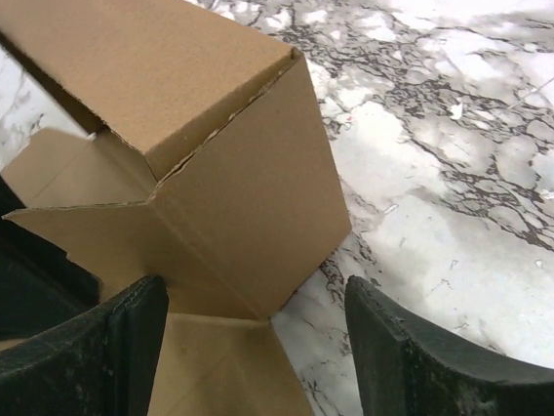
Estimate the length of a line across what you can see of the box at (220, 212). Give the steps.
Actual size ≈ 10.2 cm
Edge pixels: (50, 240), (342, 193)
Apparent size = √((342 − 50)² + (240 − 193)²) = 296 px
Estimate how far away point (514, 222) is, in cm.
16.4
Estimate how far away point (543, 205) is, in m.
0.16
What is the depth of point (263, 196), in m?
0.13
